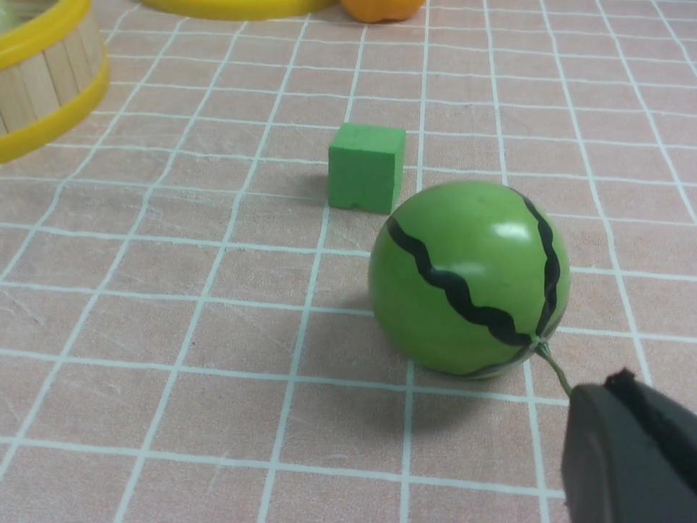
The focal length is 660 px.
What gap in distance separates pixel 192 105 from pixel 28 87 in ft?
0.33

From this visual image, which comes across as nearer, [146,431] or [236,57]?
[146,431]

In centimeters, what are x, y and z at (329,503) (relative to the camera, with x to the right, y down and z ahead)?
(-0.7, 8.5, 23.0)

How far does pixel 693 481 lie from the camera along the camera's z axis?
0.271 feet

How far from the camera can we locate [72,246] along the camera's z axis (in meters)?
0.33

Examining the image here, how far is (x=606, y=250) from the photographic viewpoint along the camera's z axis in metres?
0.33

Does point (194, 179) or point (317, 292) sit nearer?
point (317, 292)

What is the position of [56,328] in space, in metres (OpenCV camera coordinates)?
(-0.129, 0.030, 0.291)

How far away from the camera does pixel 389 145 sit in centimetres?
33.5

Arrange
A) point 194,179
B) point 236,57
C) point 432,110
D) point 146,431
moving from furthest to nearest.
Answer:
1. point 236,57
2. point 432,110
3. point 194,179
4. point 146,431

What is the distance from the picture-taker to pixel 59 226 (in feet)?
1.13

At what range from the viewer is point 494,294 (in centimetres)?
22.3

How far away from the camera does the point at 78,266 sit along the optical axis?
1.060 ft

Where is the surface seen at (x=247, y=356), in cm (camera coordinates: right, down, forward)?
(-4.3, 4.1, 28.0)

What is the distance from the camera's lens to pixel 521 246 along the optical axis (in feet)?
0.74

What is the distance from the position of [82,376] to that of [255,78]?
27.1 cm

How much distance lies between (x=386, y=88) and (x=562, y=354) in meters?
0.25

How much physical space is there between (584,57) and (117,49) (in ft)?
1.15

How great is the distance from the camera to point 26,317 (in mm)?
297

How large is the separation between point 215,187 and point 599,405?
0.994ft

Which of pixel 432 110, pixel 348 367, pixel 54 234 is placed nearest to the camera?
pixel 348 367

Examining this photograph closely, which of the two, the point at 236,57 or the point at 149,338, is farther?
the point at 236,57

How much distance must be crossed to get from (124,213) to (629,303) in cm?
25.9
